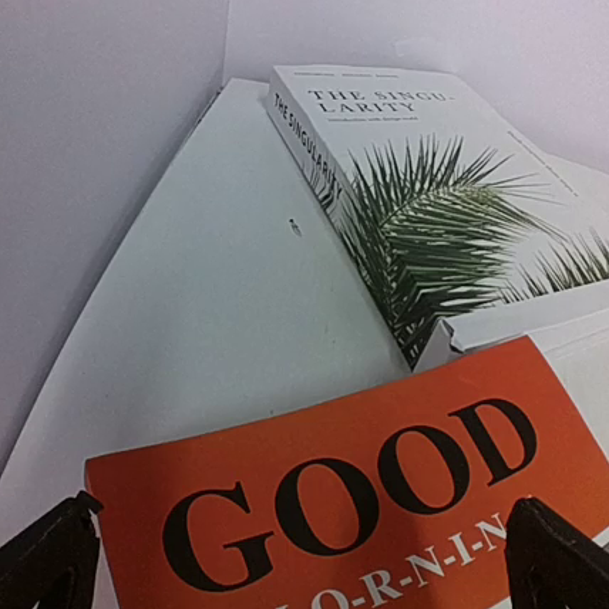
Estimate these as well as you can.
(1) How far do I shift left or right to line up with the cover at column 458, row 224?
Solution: 0.080m right
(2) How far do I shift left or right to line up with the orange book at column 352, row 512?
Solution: 0.014m right
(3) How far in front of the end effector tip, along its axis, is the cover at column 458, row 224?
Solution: 0.172m
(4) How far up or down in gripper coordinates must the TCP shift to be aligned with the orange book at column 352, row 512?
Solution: 0.033m down
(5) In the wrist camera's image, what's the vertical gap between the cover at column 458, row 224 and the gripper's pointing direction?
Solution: 0.012m up
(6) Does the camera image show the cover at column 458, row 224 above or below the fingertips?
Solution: above
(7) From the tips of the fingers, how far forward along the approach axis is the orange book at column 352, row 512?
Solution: 0.031m
